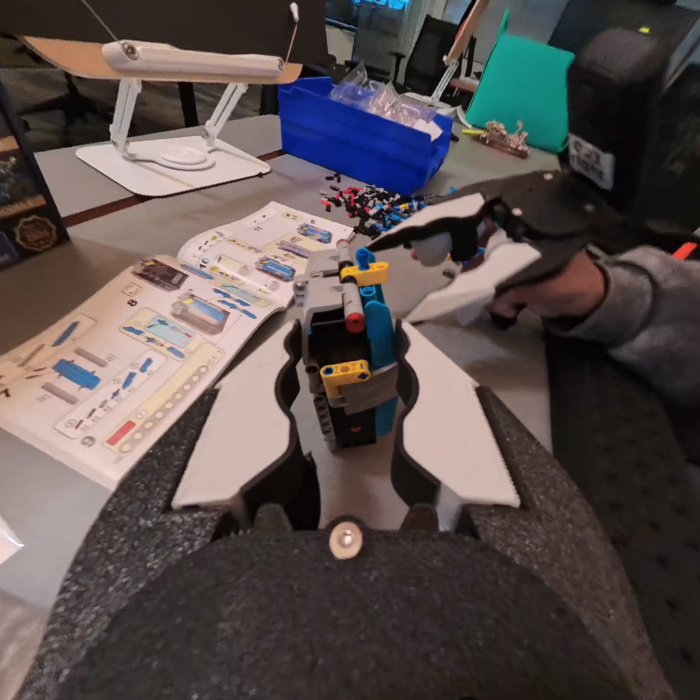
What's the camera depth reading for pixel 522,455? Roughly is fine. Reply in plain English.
In this image, the depth of pixel 522,455 is roughly 7 centimeters.
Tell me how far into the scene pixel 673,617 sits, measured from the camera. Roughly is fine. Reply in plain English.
Pixel 673,617 sits 16 centimeters from the camera.
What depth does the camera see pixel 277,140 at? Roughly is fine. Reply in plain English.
The distance from the camera to pixel 277,140 is 60 centimeters.
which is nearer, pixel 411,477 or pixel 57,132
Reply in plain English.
Comparing pixel 411,477 and pixel 57,132, the smaller distance from the camera belongs to pixel 411,477.
